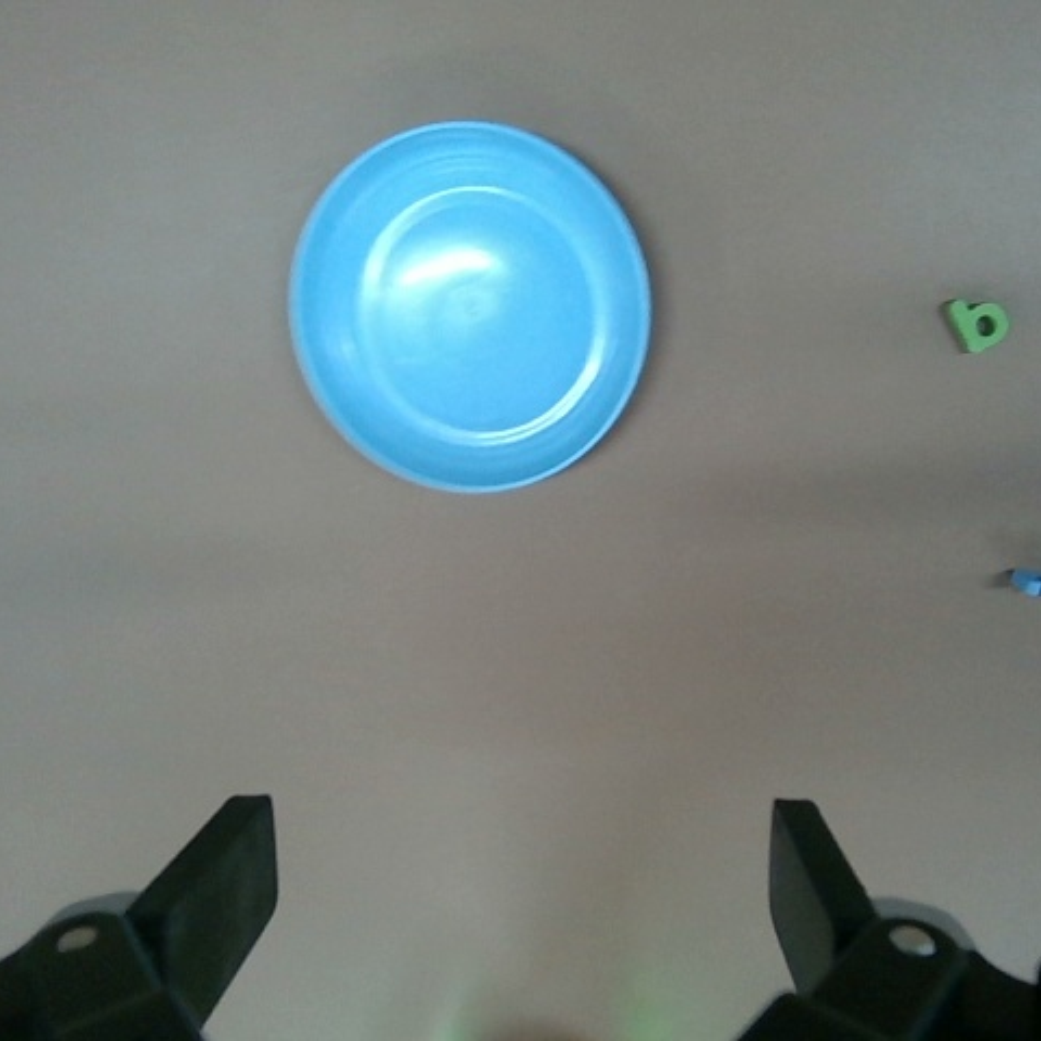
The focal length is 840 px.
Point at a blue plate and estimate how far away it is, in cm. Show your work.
Location: (469, 291)
Edge pixels: (470, 122), (470, 491)
Size in the image = 491 - 122 = 369 px
Physical size: about 19.9 cm
Depth = focal length * physical size / size in the image = 840 * 19.9 / 369 = 45.3 cm
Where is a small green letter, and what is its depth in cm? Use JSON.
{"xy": [981, 326], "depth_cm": 47.1}
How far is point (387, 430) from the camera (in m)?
0.497
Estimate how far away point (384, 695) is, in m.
0.568
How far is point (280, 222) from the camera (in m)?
0.479
